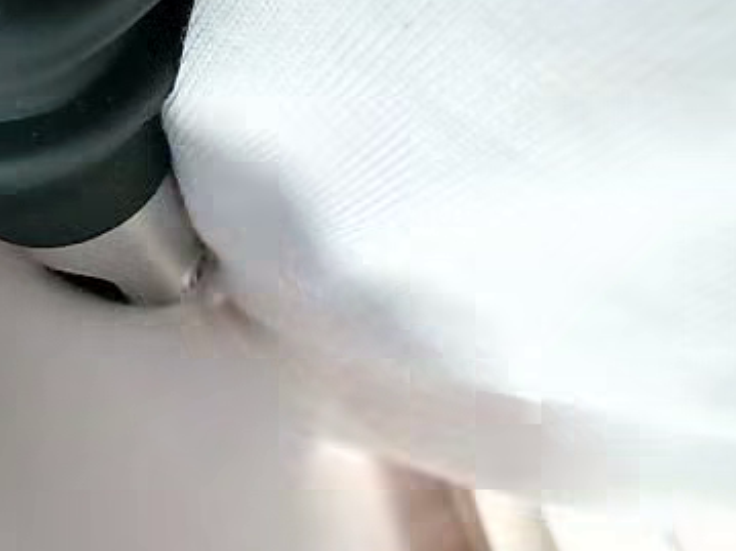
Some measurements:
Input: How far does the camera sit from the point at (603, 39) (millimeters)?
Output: 75
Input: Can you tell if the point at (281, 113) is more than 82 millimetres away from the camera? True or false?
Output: False.
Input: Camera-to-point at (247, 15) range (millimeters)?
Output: 64
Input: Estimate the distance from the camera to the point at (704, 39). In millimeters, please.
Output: 75
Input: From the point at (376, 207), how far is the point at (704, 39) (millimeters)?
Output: 39
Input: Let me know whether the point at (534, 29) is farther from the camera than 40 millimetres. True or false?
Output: True.
